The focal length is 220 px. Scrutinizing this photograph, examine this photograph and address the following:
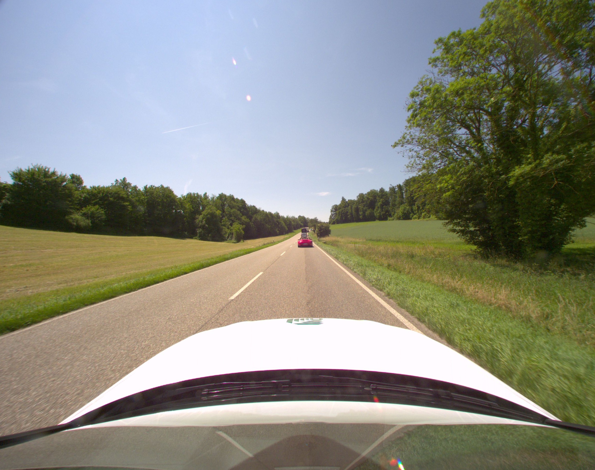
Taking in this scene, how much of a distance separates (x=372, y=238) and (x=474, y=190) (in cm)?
2821

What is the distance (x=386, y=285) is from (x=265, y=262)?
8.52 m

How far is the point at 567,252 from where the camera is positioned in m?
19.3

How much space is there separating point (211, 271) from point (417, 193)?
62.8 feet

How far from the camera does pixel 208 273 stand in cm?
1041

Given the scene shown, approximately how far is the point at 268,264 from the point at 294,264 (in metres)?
1.49

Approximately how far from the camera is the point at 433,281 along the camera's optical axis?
10173 millimetres

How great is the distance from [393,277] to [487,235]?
17138 mm

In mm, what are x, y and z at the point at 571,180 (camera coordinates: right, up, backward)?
(19000, 3671, -15656)

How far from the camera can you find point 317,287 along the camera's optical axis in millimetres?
6601

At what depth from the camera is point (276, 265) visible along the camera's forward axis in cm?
1165

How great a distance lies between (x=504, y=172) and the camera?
15629 millimetres

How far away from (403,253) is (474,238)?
6.15 m

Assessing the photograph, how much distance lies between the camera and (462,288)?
26.0ft

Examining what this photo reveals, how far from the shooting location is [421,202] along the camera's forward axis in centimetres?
2117

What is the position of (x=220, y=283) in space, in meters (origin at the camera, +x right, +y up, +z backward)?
(-2.84, -1.73, -7.76)

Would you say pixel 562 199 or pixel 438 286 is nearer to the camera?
pixel 438 286

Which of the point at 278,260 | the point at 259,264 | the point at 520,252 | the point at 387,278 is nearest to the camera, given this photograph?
the point at 387,278

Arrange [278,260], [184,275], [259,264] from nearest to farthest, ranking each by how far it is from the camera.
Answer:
1. [184,275]
2. [259,264]
3. [278,260]

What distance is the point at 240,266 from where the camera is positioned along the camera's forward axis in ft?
39.7

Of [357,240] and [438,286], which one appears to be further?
[357,240]

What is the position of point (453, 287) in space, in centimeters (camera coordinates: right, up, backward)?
(546, -190, -800)

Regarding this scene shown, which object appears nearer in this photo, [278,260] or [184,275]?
[184,275]
